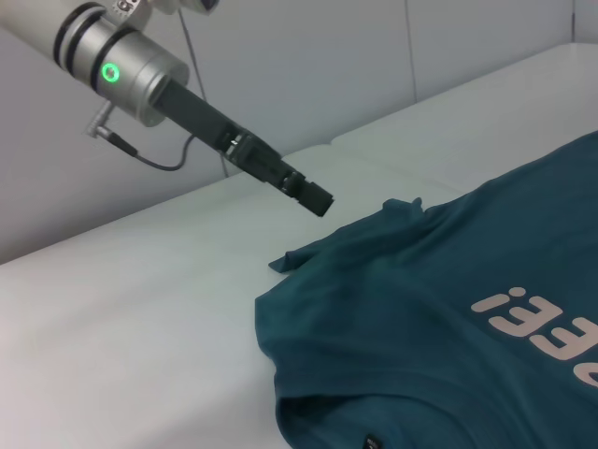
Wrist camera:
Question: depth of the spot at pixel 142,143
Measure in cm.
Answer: 84.3

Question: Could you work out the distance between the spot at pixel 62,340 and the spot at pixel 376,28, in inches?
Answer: 27.0

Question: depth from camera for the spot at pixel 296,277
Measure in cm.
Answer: 58.1

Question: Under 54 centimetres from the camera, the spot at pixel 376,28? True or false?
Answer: False

